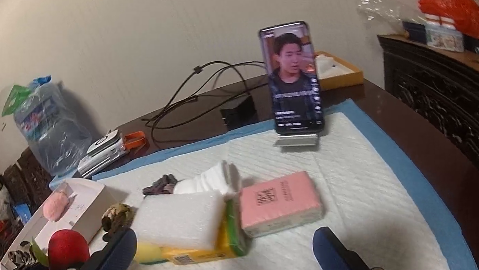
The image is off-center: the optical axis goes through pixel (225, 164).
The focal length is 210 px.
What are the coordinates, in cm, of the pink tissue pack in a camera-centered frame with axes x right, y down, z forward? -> (4.3, 3.5, 17.9)
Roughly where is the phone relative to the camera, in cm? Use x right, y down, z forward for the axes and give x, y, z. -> (8.6, -16.7, 24.8)
